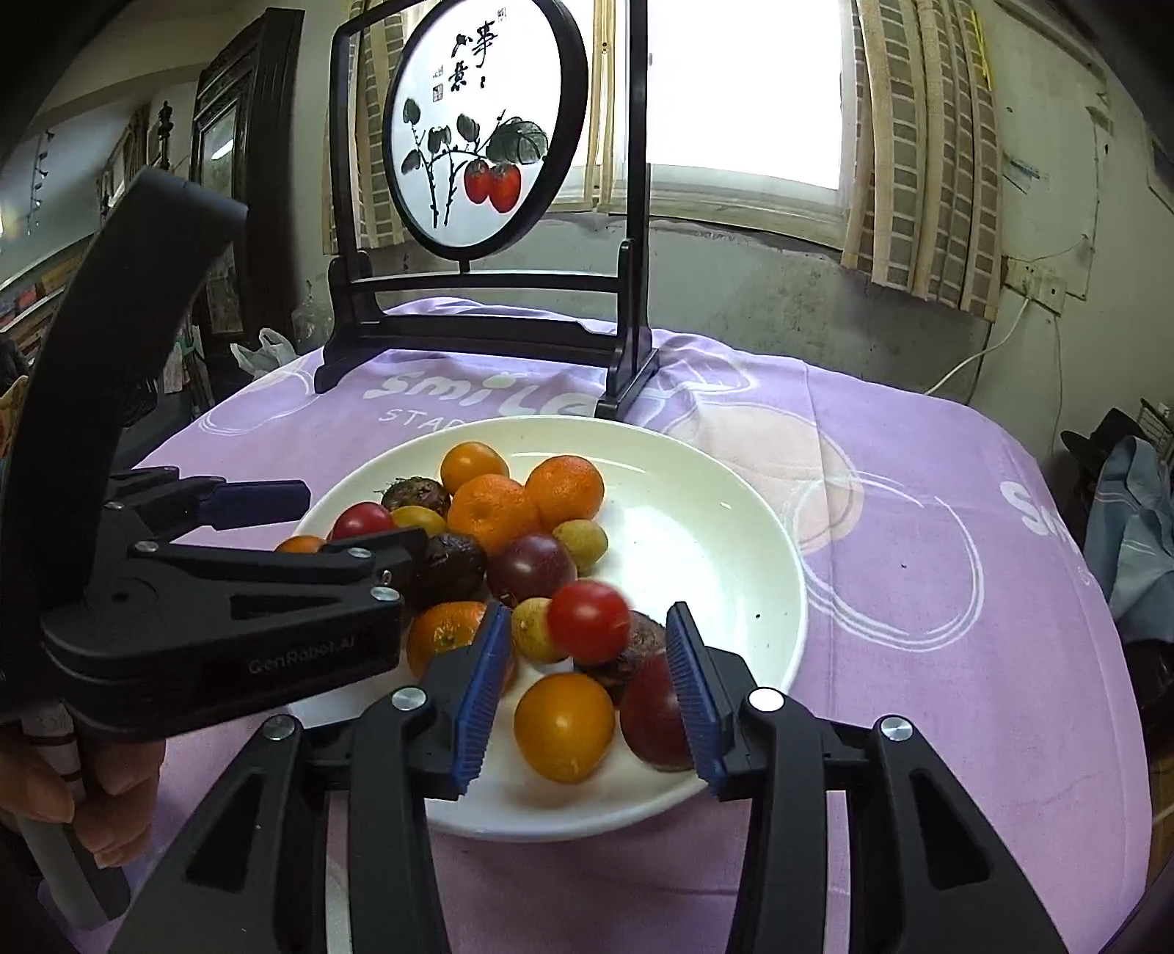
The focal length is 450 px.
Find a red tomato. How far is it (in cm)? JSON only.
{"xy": [588, 617], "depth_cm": 14.4}
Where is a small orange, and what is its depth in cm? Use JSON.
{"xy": [564, 485], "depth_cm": 23.4}
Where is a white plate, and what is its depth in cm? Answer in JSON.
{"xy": [690, 531], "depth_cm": 24.7}
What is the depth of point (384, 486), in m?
0.26
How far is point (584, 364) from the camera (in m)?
0.40
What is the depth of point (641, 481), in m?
0.28
